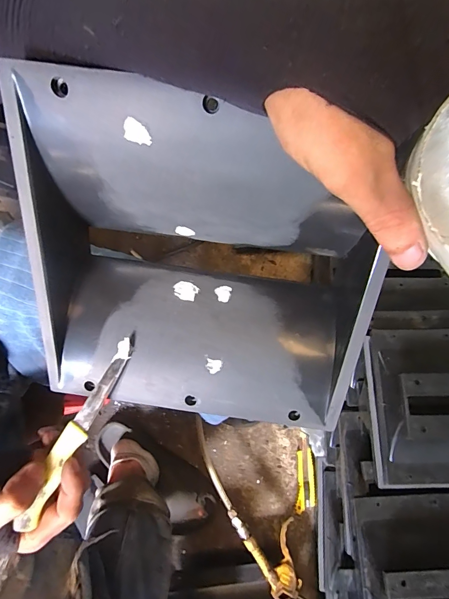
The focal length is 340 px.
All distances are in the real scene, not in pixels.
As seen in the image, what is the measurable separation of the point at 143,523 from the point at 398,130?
523 millimetres

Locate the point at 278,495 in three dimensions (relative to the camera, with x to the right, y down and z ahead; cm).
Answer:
(11.2, 41.1, 69.0)

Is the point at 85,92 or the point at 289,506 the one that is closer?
the point at 85,92

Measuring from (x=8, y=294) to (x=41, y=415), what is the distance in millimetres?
209

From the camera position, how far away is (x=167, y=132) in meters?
0.207

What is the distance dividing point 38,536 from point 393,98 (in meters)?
0.341

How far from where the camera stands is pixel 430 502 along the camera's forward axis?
48.6 centimetres

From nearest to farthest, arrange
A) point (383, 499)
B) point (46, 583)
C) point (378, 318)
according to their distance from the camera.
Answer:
point (46, 583) < point (383, 499) < point (378, 318)

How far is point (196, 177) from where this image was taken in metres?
0.223

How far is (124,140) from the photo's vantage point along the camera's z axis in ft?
0.697

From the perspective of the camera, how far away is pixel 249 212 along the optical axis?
239mm

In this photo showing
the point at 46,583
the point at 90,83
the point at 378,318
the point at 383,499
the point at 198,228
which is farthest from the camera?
the point at 378,318

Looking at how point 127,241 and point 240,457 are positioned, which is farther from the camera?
point 240,457

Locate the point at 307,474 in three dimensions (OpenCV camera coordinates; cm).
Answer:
(17.1, 36.1, 68.2)

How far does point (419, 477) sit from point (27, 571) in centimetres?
50.5

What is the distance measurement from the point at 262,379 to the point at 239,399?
0.97 inches

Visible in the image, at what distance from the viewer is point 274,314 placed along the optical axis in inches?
10.97

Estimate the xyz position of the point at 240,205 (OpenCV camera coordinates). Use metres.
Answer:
(0.010, -0.062, 0.235)

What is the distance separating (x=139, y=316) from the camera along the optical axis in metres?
0.277

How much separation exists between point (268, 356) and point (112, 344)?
12.7 cm

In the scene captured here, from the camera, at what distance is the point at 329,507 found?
608 millimetres

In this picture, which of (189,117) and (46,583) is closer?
(189,117)

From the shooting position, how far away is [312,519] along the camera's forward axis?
0.670 m
